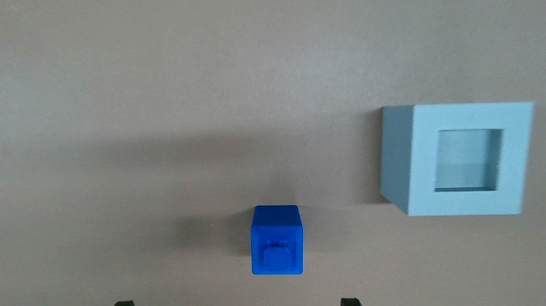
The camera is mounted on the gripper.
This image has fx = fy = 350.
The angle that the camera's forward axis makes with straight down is 6°.
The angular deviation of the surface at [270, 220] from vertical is 0°.
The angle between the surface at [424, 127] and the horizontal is 4°.
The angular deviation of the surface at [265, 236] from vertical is 78°.
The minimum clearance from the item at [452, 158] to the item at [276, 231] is 0.082 m.
